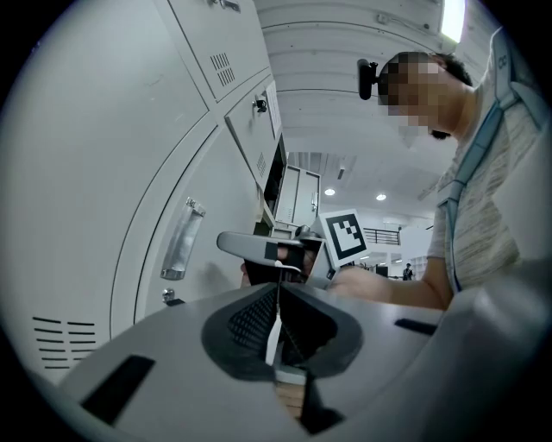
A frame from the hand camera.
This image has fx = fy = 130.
How far into the scene is the surface at (x=217, y=207), counting from the camera? I need it in inches.
=> 9.1 in
How much farther from the camera is the surface at (x=373, y=233) than the surface at (x=205, y=121)? I need it in inches.
=> 205.8 in
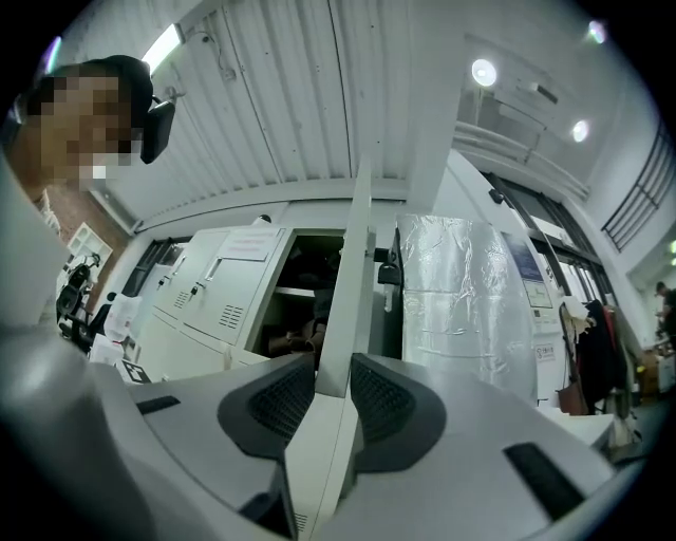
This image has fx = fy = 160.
How far into the scene is the surface at (x=468, y=211), counting from the camera? I need it in inches.
=> 45.1 in
How much farther from the camera is the surface at (x=406, y=173) than the surface at (x=333, y=402)? I need it in inches.
=> 36.9 in
